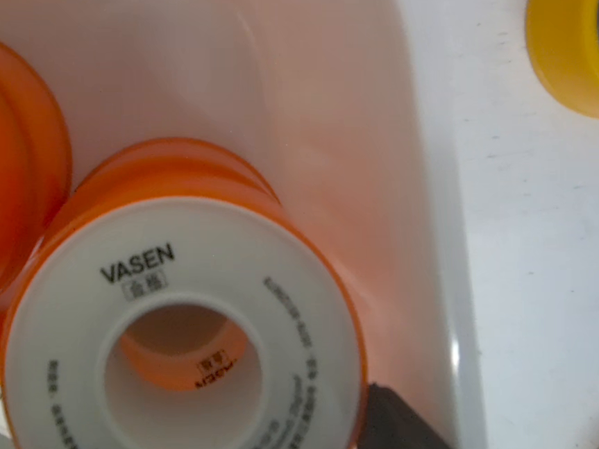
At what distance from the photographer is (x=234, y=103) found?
0.131 meters

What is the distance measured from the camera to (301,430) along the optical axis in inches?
3.93

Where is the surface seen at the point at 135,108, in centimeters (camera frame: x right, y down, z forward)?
(-4.6, -3.0, 12.3)

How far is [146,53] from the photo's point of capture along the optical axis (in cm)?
12.0

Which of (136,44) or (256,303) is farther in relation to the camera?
(136,44)

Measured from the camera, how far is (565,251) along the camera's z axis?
0.563 feet

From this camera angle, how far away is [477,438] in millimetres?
184

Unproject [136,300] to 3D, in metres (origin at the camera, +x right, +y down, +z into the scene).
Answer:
(-0.031, 0.014, 0.087)

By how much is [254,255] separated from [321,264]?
13mm

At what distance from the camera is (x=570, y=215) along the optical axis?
6.63 inches

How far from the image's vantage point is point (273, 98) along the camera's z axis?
5.28 inches

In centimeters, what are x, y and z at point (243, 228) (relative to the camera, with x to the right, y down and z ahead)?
(-1.1, 0.1, 8.8)

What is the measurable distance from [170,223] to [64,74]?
6.5 cm

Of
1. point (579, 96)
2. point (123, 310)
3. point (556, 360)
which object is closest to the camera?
point (123, 310)

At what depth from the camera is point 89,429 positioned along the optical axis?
9.1cm

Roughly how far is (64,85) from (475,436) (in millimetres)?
168

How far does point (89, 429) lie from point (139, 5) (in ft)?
0.321

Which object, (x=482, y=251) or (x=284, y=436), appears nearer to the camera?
(x=284, y=436)

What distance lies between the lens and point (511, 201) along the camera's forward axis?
0.533 ft

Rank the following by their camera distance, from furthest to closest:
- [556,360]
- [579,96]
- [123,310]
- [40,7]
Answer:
1. [556,360]
2. [579,96]
3. [40,7]
4. [123,310]

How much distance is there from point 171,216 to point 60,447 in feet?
0.159

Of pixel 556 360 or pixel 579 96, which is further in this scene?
pixel 556 360

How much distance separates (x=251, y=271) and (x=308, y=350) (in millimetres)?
18
